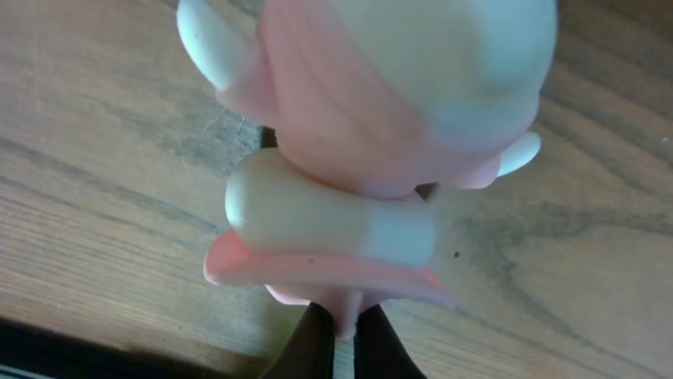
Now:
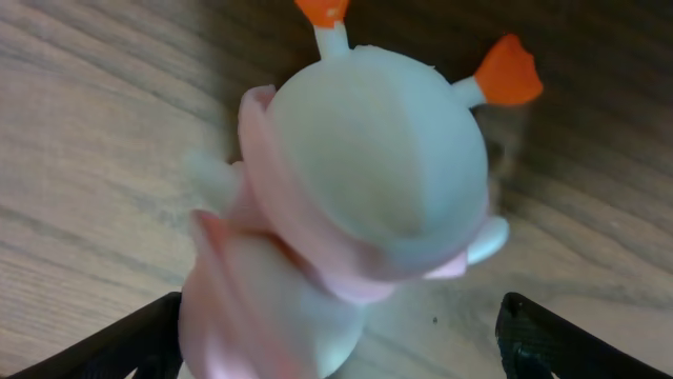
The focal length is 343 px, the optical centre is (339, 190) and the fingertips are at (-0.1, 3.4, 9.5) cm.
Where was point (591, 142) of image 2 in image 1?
[657, 36]
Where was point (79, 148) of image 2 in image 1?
[72, 64]
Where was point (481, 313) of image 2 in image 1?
[505, 247]
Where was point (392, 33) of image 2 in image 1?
out of view
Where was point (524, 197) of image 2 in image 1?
[564, 109]
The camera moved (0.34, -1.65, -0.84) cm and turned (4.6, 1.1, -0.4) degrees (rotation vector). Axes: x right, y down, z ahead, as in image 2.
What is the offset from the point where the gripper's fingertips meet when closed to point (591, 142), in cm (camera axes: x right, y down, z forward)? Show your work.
In image 1: (657, 36)
Lens distortion: small
Without the rotation = (657, 36) rotated by (-4.6, -1.1, 0.4) degrees = (636, 72)
Disparity in y = 72 - 142 = -70 px
Pixels from centre = 72 - 190 = -118 px
Depth = (focal length · move down - pixels from centre · move ahead) / disparity = (343 · (-1.65) - (-118) · (-0.84)) / (-70) = (-565.95 - 99.12) / (-70) = -665.07 / (-70) = 9.5 cm
Right of the camera = (x - centre x) · depth / focal length = (591 - 339) · 9.5 / 343 = 7.0 cm
Down from the camera = (y - centre y) · depth / focal length = (142 - 190) · 9.5 / 343 = -1.3 cm
Offset = (right, down, depth) - fingertips = (7.0, -1.3, 9.5) - (-0.1, 3.4, 9.5) = (7.1, -4.7, 0.0) cm
Between the fingers? no
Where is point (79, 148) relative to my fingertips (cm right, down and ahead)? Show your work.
In image 1: (72, 64)
Lens distortion: small
Without the rotation = (72, 64) rotated by (-4.6, -1.1, 0.4) degrees = (69, 91)
Disparity in y = 91 - 148 = -57 px
Pixels from centre = 91 - 190 = -99 px
Depth = (focal length · move down - pixels from centre · move ahead) / disparity = (343 · (-1.65) - (-99) · (-0.84)) / (-57) = (-565.95 - 83.16) / (-57) = -649.11 / (-57) = 11.4 cm
Right of the camera ≈ -8.8 cm
Down from the camera ≈ -1.4 cm
Offset = (right, down, depth) - fingertips = (-8.8, -1.4, 11.4) - (-0.1, 3.4, 9.5) = (-8.7, -4.8, 1.9) cm
Between the fingers? no
